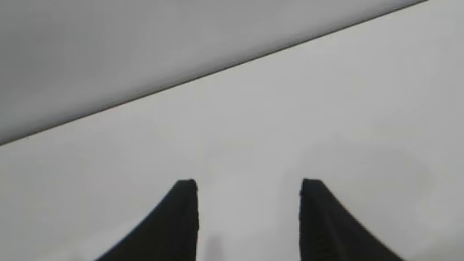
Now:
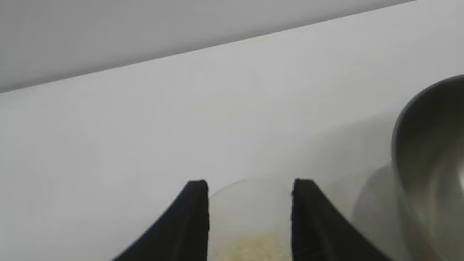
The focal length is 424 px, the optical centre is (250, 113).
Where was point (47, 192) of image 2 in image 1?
out of view
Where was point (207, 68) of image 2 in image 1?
[157, 141]
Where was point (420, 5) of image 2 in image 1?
[453, 3]
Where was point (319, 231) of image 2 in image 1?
on the gripper
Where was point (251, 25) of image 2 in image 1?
[223, 51]
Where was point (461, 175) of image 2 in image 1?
out of view
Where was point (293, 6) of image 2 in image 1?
[288, 21]
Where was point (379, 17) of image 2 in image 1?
[399, 27]
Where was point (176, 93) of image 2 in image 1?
[112, 202]
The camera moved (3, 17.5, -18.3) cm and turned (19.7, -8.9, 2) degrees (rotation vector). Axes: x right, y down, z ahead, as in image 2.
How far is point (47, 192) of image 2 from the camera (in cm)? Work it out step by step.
Match in image 1: out of view, so can't triangulate
Depth by eye ≈ 34.3 cm
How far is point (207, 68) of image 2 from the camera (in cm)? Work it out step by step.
Match in image 1: (157, 141)
Lens distortion: small
With the camera's turn undone = (157, 141) rotated by (-19.7, 8.9, -2) degrees = (224, 297)
Shift in y = 297 - 68 = 229 px
Pixels from centre = 297 - 113 = 184 px
Depth = (focal length · move down - pixels from centre · move ahead) / shift = (424 · 17.5 - 184 · (-18.3)) / 229 = (7420 - (-3367.2)) / 229 = 10787.2 / 229 = 47.1 cm
